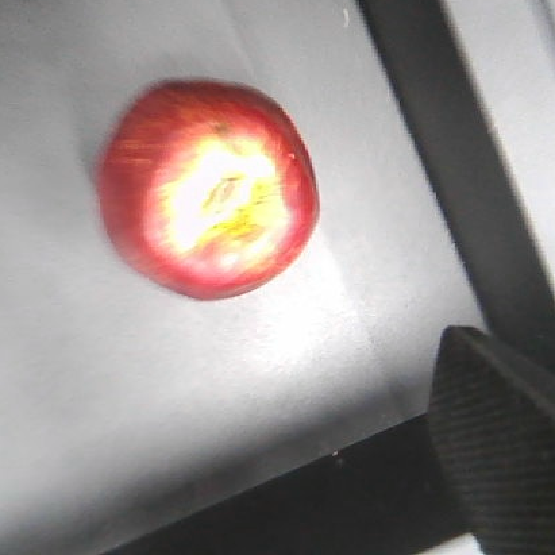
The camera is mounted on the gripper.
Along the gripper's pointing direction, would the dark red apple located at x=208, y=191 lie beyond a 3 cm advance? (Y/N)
Y
